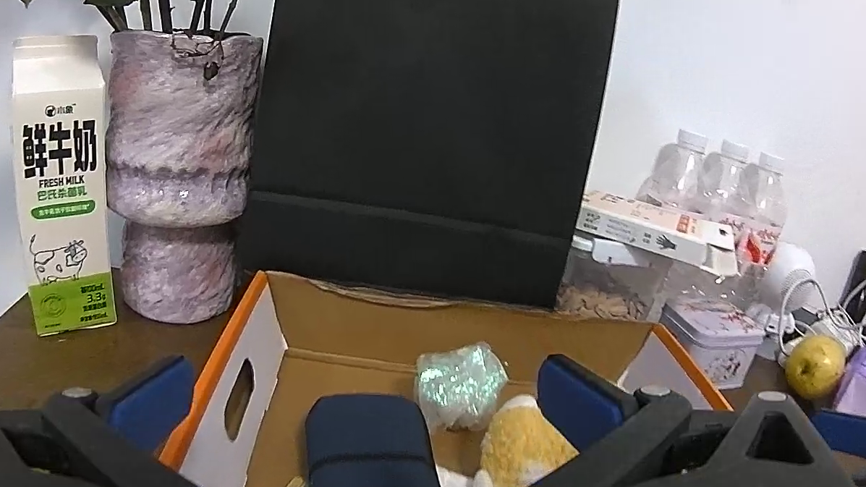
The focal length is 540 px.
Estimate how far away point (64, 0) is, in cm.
45.6
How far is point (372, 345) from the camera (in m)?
0.420
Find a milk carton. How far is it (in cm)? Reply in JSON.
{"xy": [57, 82], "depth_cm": 33.7}
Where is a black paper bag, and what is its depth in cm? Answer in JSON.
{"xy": [431, 101], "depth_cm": 38.3}
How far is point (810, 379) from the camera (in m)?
0.394
